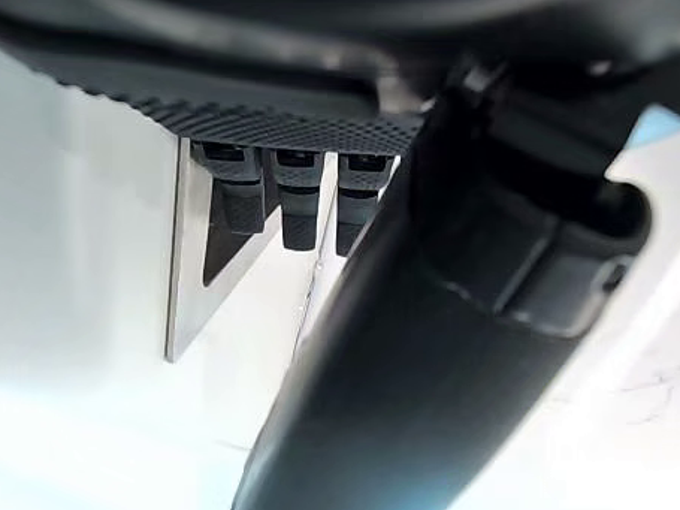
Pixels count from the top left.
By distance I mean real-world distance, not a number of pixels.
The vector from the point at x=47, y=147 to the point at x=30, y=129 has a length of 0.5 cm.
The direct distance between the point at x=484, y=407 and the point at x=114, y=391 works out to 14.6 cm.
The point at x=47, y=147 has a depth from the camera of 9.8 cm.
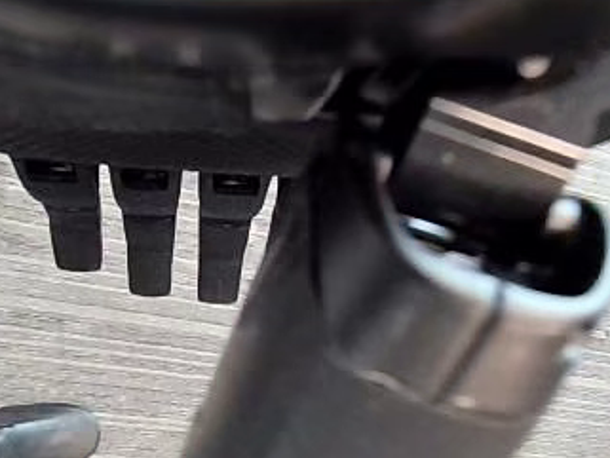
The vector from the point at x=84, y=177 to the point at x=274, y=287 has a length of 8.0 cm.
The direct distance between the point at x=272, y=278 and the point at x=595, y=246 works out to 3.4 cm.
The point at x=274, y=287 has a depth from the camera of 6.4 cm.
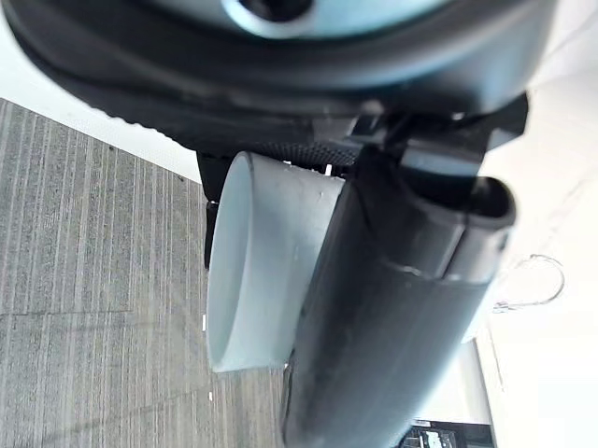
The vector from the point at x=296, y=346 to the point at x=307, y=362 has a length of 0.8 cm.
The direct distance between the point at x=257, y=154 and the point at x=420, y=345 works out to 7.8 cm.
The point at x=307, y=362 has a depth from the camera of 7.2 cm.
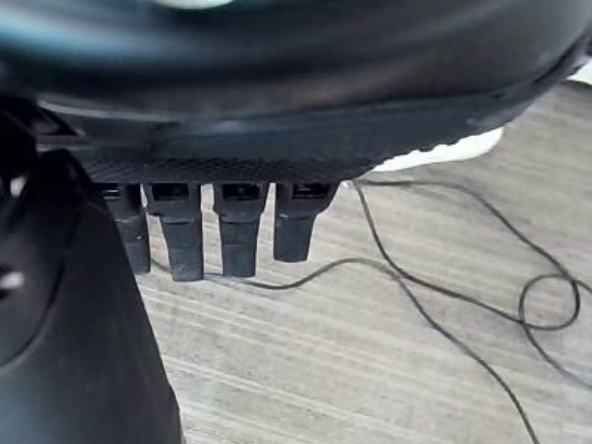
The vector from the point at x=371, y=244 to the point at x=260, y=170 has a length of 59.6 cm.
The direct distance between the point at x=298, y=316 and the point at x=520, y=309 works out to 31.1 cm.
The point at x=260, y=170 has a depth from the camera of 9.1 cm.
